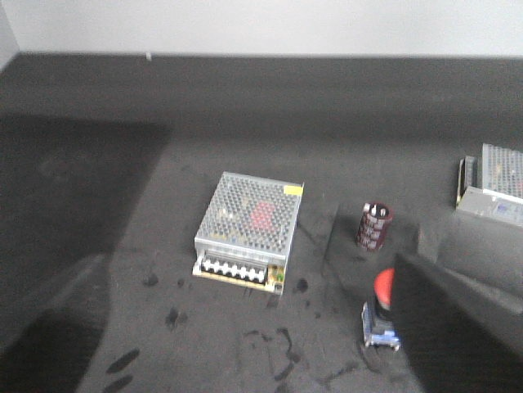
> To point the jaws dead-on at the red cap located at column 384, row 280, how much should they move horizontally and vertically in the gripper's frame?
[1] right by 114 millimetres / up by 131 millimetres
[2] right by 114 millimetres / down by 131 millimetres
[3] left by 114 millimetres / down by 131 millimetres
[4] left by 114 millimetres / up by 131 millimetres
2
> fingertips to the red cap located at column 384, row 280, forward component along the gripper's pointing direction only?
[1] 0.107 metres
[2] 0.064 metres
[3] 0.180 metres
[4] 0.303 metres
3
